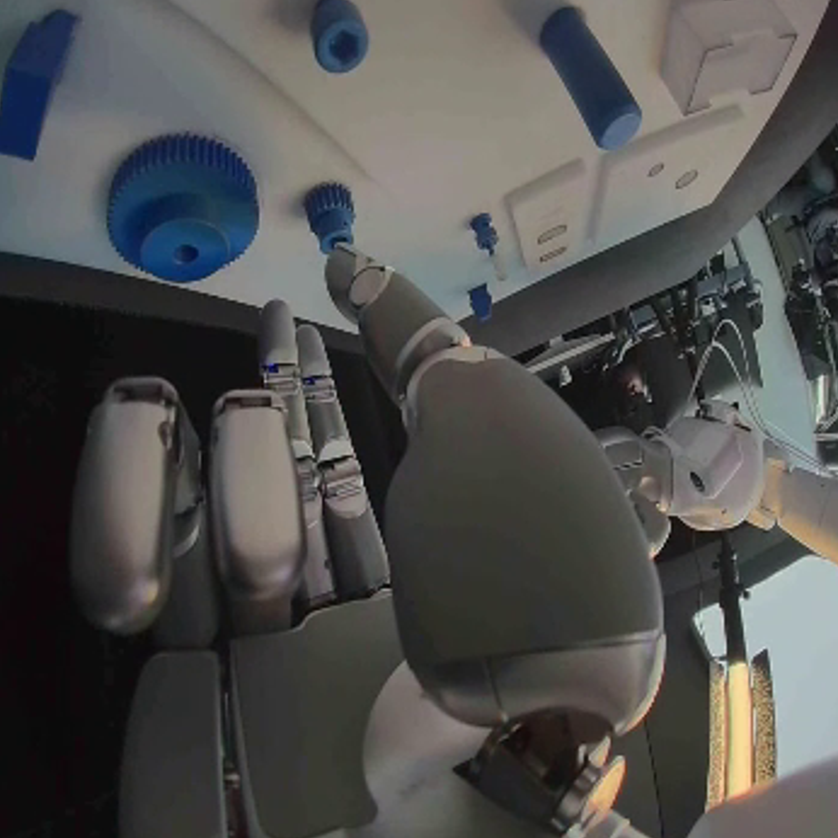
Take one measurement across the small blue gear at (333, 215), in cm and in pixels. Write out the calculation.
Physical size ≈ 2.0 cm
Endpoints: (308, 224), (352, 209)
Apparent size = √((352 - 308)² + (224 - 209)²) = 46 px
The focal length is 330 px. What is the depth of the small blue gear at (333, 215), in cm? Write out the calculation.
Distance = focal length × physical size / apparent size = 330 × 2.0 / 46 = 14.3 cm
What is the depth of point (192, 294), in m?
0.169
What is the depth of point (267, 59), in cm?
6.9
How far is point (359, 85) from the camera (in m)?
0.088
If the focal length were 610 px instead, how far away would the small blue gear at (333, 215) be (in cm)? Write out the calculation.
Distance = focal length × physical size / apparent size = 610 × 2.0 / 46 = 26.5 cm
